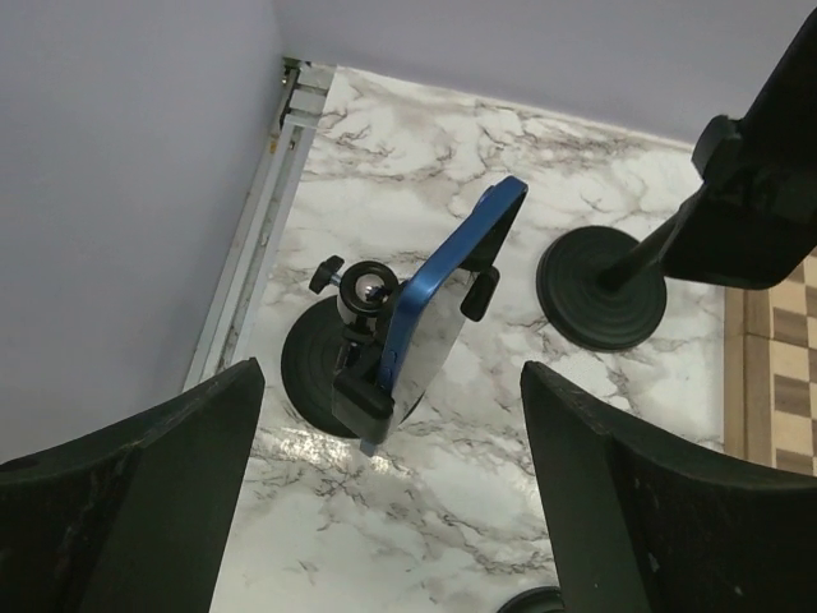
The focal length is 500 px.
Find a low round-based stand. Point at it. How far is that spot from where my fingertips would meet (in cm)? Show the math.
Where the fingertips would meet: at (390, 375), depth ≈ 14.9 cm
Low round-based stand: at (605, 305), depth ≈ 41.2 cm
Ahead = object depth − fingertip depth = 41.2 − 14.9 = 26.3 cm
Right of the fingertips ≈ 16.6 cm
Down from the fingertips ≈ -2.4 cm
Straight-line distance = √(ahead² + right² + down²) = √(26.3² + 16.6² + (-2.4)²) = 31.2 cm
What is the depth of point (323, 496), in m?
0.359
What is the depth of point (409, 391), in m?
0.220
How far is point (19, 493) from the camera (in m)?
0.059
